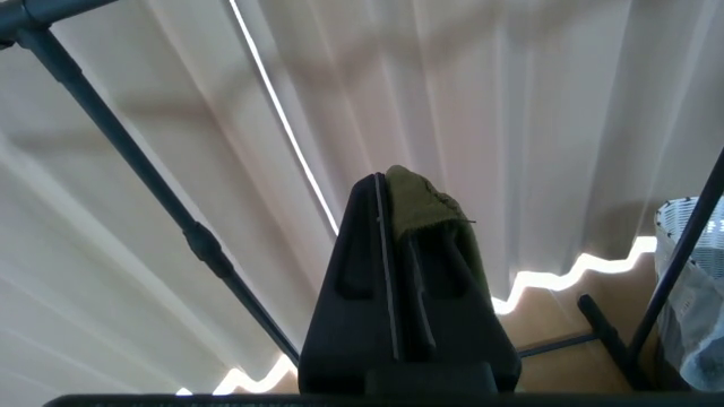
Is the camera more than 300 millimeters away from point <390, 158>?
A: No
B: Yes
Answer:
B
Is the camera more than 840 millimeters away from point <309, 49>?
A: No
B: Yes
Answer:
A
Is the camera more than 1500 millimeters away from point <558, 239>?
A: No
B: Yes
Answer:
A
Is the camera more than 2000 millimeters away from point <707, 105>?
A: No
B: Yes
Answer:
A
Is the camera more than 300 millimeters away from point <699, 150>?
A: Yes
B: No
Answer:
A
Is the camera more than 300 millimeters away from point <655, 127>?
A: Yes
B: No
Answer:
A
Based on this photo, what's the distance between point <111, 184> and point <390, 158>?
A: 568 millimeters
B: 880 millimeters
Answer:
A
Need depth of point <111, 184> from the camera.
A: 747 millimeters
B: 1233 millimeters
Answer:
A
